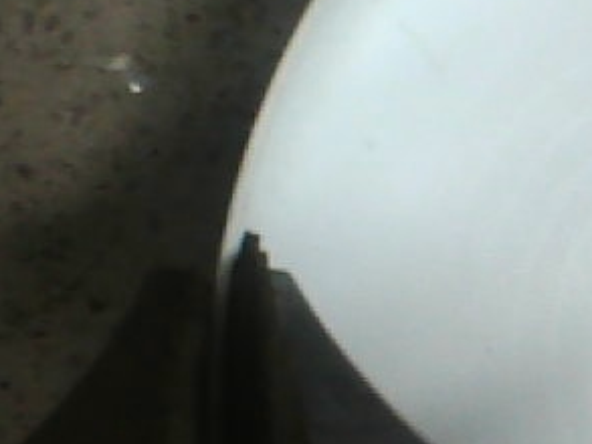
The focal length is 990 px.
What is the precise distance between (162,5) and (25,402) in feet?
0.21

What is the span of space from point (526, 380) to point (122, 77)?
8.0cm

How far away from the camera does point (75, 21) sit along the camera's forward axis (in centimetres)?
14.9

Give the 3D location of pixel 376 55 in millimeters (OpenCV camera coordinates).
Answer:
(12, -26, 152)

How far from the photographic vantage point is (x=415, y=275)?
15.6cm

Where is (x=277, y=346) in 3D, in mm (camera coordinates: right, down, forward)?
(-2, 12, 97)

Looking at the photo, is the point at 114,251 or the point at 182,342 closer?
the point at 182,342

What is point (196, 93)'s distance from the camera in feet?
0.51

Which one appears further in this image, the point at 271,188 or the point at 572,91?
the point at 572,91

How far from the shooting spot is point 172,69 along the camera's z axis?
0.504 feet

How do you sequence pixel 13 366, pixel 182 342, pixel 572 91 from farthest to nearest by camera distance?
pixel 572 91, pixel 13 366, pixel 182 342

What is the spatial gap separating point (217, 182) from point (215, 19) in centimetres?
2.7

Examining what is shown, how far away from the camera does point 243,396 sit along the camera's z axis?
0.10m

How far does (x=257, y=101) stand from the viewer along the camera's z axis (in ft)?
0.52

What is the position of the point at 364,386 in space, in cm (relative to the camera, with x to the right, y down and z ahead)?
(0.6, 1.5, 9.2)

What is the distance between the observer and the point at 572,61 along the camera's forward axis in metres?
0.17

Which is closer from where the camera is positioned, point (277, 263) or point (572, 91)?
point (277, 263)

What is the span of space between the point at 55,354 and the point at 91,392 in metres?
0.06

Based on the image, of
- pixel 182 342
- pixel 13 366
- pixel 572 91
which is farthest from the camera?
pixel 572 91

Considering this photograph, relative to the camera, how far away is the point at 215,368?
119 mm

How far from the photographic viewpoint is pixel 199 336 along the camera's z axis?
102mm
